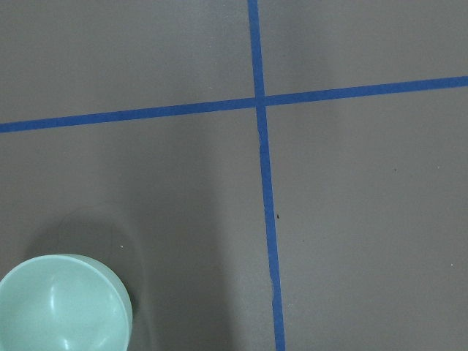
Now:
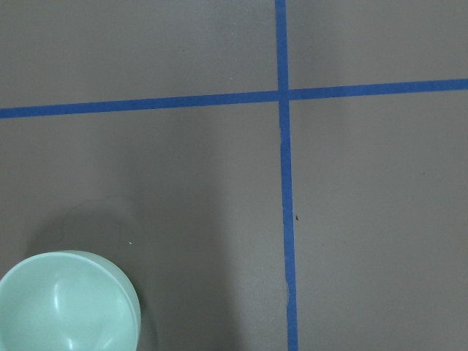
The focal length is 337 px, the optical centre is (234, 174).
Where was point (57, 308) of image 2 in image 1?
[53, 309]
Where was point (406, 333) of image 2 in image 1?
[388, 324]
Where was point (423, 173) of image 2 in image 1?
[395, 169]
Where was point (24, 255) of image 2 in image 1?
[21, 259]
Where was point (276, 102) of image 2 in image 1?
[254, 109]
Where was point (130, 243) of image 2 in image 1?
[121, 246]
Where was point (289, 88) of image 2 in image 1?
[266, 94]
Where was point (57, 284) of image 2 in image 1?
[53, 287]
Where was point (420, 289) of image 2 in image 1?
[399, 280]
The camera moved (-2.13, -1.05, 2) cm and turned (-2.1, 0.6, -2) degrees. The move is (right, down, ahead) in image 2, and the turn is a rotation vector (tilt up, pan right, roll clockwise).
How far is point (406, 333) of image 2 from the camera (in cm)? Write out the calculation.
Match in image 1: (388, 324)
Lens distortion: small
Corrected for the turn = (388, 324) rotated by (2.1, -0.6, 2) degrees = (376, 314)
Parallax in x = 376 - 406 = -30 px
Pixels from centre = 376 - 234 = 142 px
Depth = (focal length * move right - pixels from centre * move ahead) / parallax = (337 * (-2.13) - 142 * 2) / (-30) = (-717.81 - 284) / (-30) = -1001.81 / (-30) = 33.4 cm
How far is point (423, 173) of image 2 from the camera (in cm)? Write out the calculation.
Match in image 1: (395, 169)
Lens distortion: small
Corrected for the turn = (395, 169) rotated by (2.1, -0.6, 2) degrees = (391, 162)
Parallax in x = 391 - 423 = -32 px
Pixels from centre = 391 - 234 = 157 px
Depth = (focal length * move right - pixels from centre * move ahead) / parallax = (337 * (-2.13) - 157 * 2) / (-32) = (-717.81 - 314) / (-32) = -1031.81 / (-32) = 32.2 cm
